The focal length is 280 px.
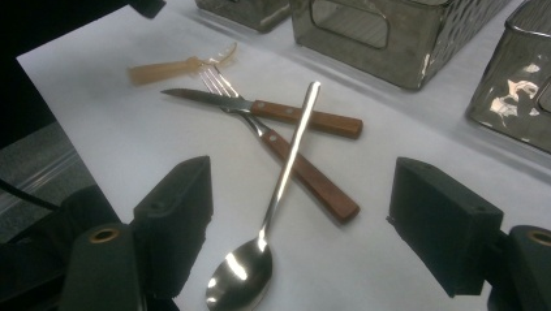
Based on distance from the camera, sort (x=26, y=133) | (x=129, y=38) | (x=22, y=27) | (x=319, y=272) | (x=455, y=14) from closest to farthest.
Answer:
1. (x=319, y=272)
2. (x=455, y=14)
3. (x=129, y=38)
4. (x=22, y=27)
5. (x=26, y=133)

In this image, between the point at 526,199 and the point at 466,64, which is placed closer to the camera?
the point at 526,199

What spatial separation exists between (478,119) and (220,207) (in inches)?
8.01

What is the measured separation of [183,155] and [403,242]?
18.4 centimetres

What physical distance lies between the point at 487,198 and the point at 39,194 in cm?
140.5

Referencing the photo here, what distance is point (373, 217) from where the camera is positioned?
0.186 m

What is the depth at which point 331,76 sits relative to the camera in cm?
27.8

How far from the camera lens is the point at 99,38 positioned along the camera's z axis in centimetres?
40.7

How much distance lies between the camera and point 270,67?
30.3 cm

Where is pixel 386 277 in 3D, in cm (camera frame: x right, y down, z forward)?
(6.4, 7.1, 16.4)

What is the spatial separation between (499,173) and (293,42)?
0.235 m

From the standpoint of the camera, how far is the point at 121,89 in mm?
322

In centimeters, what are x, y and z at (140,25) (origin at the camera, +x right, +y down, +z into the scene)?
(-19.9, -19.1, 41.2)

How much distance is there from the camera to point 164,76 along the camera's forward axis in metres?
0.318

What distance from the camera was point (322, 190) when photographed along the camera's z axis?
0.192 m

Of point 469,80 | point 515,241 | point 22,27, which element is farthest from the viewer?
point 22,27

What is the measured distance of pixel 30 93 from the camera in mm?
1106

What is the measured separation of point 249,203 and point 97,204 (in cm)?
18.7

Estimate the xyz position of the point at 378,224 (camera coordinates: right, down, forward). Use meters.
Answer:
(0.067, 0.045, 0.183)

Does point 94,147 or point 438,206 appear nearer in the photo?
point 438,206

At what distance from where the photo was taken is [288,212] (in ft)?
0.650

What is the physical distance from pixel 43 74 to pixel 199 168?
413 millimetres

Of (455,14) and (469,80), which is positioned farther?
(469,80)
